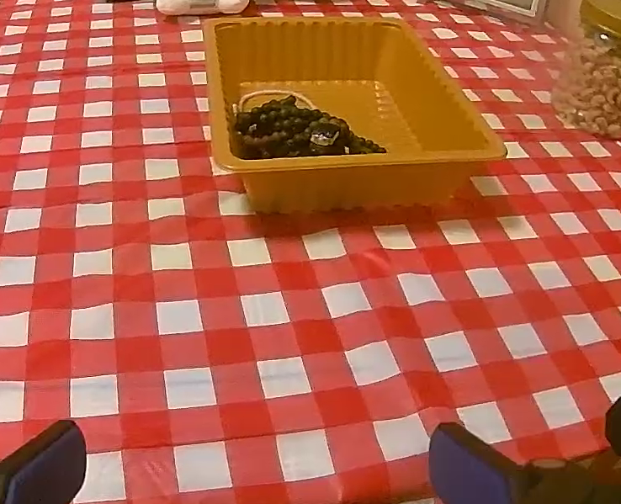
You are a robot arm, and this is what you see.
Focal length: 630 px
From where the camera is, is the surface at (37, 79) the more distant one compared to the surface at (274, 244)? Answer in JSON.

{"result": true}

the camera and the surface at (225, 265) less than 95 cm apart? Answer in JSON.

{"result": true}

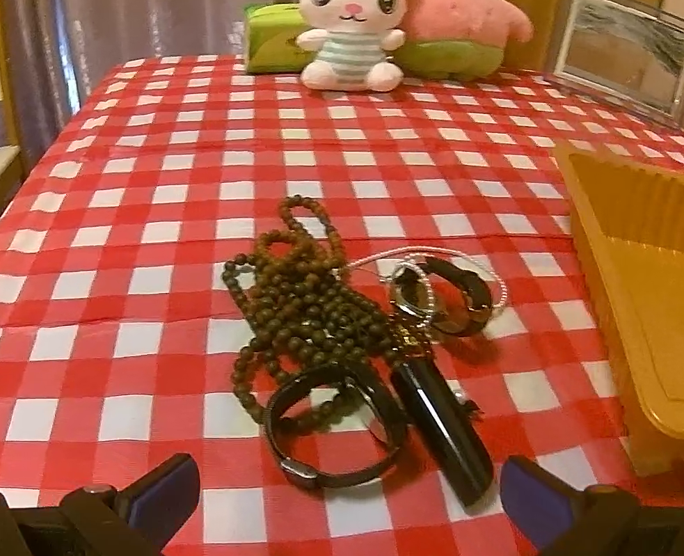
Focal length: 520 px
From where the camera is, is the surface at (497, 143) the more distant one compared to the surface at (428, 415)? Answer in JSON.

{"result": true}

the camera and the surface at (461, 67) less than 27 cm apart? Answer in JSON.

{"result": false}

